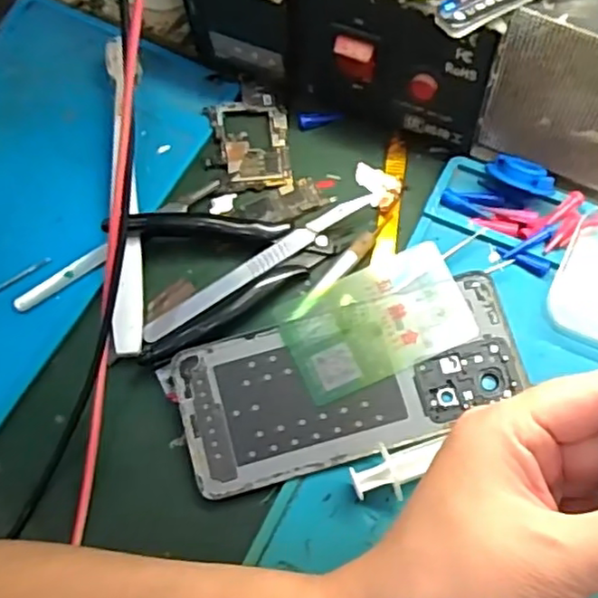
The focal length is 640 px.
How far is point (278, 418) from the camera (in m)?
0.294
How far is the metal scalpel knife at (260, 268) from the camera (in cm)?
32.2
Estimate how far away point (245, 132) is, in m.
0.344
